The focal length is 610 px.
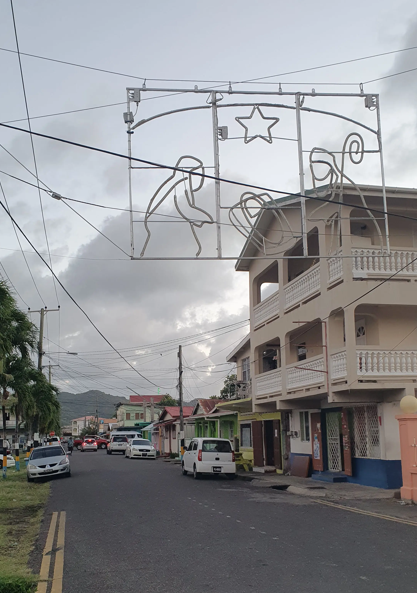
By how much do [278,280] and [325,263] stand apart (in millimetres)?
5242

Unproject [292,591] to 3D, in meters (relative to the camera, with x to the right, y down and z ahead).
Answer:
(0.91, 3.20, 6.64)

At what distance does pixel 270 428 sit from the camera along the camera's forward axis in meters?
31.3

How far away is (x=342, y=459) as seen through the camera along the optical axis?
22.2m

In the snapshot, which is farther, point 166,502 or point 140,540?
point 166,502

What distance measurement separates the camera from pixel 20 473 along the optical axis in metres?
29.0

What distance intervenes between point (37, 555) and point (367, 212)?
48.5 ft

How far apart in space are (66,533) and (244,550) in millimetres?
3718

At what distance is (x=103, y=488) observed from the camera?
19.8m

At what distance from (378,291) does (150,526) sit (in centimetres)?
1125

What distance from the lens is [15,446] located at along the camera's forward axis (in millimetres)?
33818

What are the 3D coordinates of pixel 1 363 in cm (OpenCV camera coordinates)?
(-763, 247, 2264)

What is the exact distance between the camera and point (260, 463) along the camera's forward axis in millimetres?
30953

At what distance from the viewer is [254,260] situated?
1184 inches

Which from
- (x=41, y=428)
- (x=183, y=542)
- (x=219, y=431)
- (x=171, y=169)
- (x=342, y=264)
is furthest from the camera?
(x=41, y=428)

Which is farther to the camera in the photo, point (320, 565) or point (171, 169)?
point (171, 169)

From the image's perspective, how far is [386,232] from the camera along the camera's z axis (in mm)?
14495

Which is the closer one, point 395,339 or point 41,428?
point 395,339

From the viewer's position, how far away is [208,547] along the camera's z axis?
932 centimetres

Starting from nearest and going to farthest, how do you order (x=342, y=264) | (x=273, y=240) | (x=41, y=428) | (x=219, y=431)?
1. (x=342, y=264)
2. (x=273, y=240)
3. (x=219, y=431)
4. (x=41, y=428)

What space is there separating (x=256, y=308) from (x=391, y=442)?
11787 mm

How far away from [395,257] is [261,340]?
10.1 m

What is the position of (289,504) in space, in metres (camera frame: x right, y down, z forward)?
(2.06, 5.28, 15.61)
